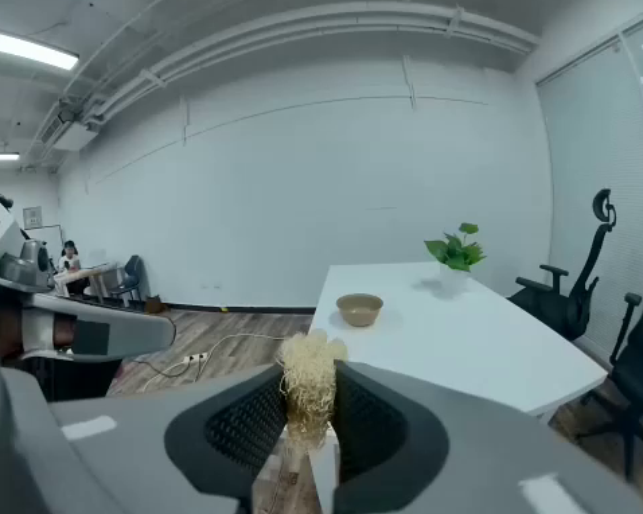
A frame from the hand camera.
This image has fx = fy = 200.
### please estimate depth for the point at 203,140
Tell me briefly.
1.79 m or so.

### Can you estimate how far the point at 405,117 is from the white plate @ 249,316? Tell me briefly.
I can't answer that: there isn't a white plate in the photo.

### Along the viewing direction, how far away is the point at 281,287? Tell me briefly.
I'd say 2.07 m.

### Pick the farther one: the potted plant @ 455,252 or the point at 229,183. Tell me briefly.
The point at 229,183, by depth.

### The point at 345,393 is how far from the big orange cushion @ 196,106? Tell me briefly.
No big orange cushion in view, so I can't say.

